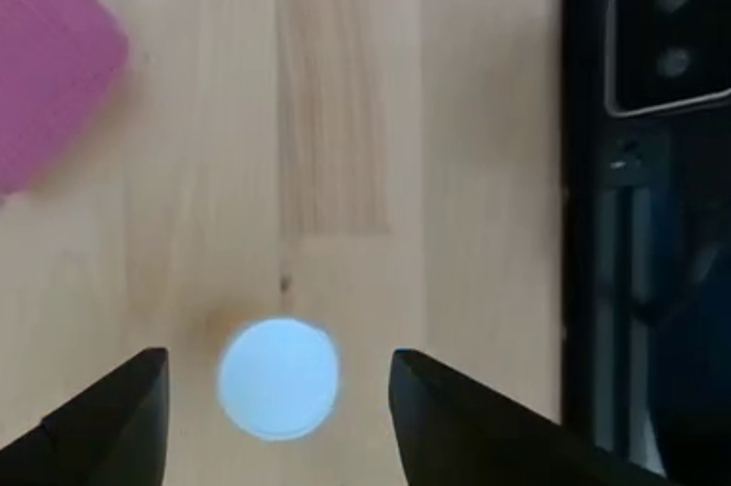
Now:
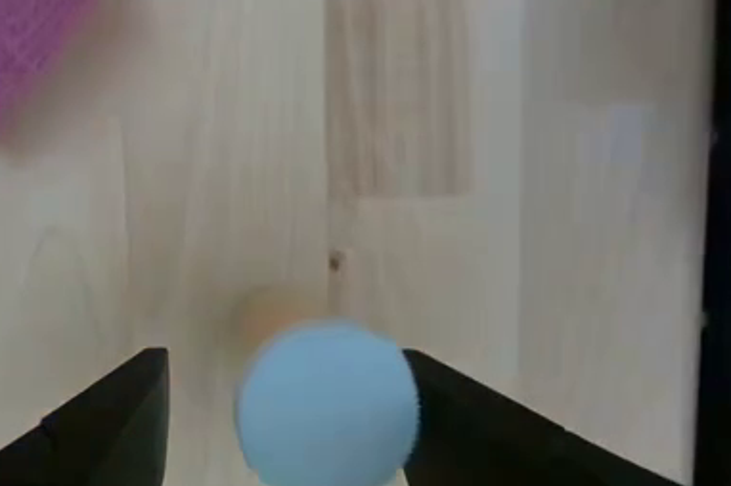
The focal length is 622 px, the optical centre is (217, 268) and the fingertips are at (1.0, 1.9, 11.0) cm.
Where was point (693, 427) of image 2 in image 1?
[559, 413]
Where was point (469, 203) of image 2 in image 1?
[386, 241]
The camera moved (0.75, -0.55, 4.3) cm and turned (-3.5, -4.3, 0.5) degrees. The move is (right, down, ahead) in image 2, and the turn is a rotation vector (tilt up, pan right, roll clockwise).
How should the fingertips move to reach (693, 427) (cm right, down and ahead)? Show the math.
In image 1: (559, 413)
Lens distortion: small
With the camera's turn undone = (559, 413) rotated by (3.5, 4.3, -0.5) degrees = (619, 376)
Parallax in x = 619 - 693 = -74 px
Pixels from centre = 619 - 217 = 402 px
Depth = (focal length * move right - pixels from centre * move ahead) / parallax = (622 * 0.75 - 402 * 4.3) / (-74) = (466.5 - 1728.6) / (-74) = -1262.1 / (-74) = 17.1 cm
Right of the camera: about 13.3 cm
Down from the camera: about 4.4 cm
Offset = (right, down, depth) - fingertips = (13.3, 4.4, 17.1) - (1.0, 1.9, 11.0) = (12.3, 2.5, 6.1) cm
Between the fingers? no
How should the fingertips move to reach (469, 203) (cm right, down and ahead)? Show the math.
In image 1: (386, 241)
Lens distortion: small
With the camera's turn undone = (386, 241) rotated by (3.5, 4.3, -0.5) degrees = (438, 200)
Parallax in x = 438 - 469 = -31 px
Pixels from centre = 438 - 217 = 221 px
Depth = (focal length * move right - pixels from centre * move ahead) / parallax = (622 * 0.75 - 221 * 4.3) / (-31) = (466.5 - 950.3) / (-31) = -483.8 / (-31) = 15.6 cm
Right of the camera = (x - centre x) * depth / focal length = (469 - 217) * 15.6 / 622 = 6.3 cm
Down from the camera = (y - centre y) * depth / focal length = (203 - 268) * 15.6 / 622 = -1.6 cm
Offset = (right, down, depth) - fingertips = (6.3, -1.6, 15.6) - (1.0, 1.9, 11.0) = (5.3, -3.5, 4.6) cm
Between the fingers? no
